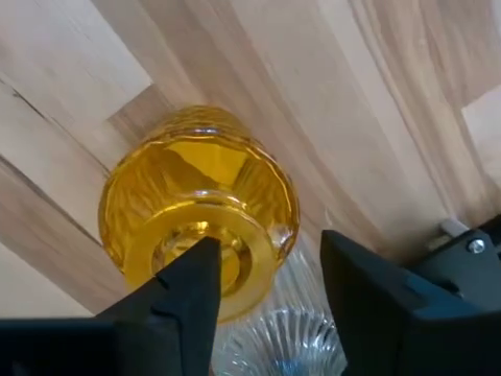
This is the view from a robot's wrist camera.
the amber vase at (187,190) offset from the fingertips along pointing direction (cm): 0.7
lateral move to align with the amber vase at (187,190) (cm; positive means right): -2.8
